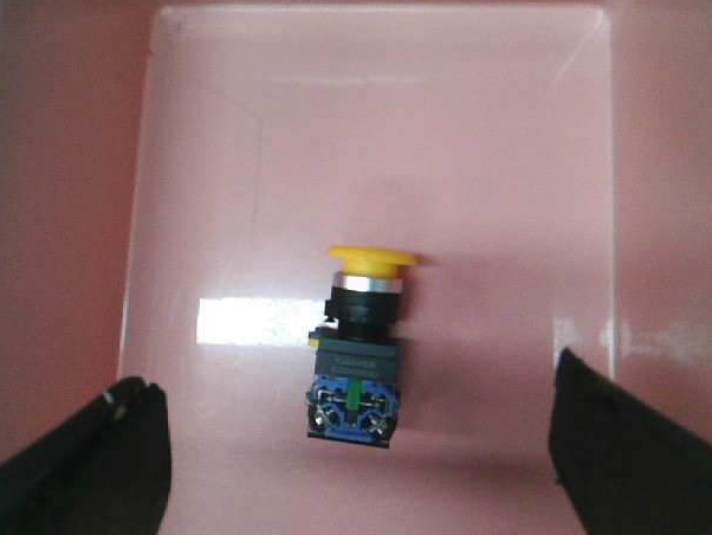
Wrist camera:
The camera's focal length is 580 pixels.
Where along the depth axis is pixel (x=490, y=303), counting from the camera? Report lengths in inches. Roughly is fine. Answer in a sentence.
That's 10 inches.
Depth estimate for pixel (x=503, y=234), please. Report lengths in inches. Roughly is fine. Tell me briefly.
Approximately 10 inches.
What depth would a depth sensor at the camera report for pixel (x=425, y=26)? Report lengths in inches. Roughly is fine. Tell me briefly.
Estimated at 11 inches.
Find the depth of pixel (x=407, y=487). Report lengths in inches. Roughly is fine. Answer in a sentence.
I'd estimate 10 inches.
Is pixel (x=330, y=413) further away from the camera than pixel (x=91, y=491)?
yes
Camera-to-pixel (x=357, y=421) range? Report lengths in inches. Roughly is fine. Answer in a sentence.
Pixel (x=357, y=421) sits about 9 inches away.
